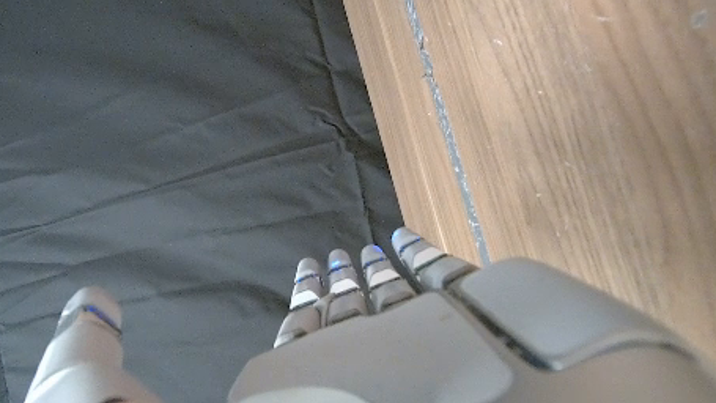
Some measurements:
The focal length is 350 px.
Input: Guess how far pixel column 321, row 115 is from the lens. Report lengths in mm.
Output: 606 millimeters
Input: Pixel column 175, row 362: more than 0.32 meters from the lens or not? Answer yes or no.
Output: yes
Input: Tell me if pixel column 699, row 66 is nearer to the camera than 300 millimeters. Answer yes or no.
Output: yes
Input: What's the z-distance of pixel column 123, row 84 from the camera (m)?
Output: 0.612 meters
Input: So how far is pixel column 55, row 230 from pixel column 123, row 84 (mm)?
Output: 289 millimeters
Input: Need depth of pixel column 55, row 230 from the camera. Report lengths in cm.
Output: 58.7 centimeters
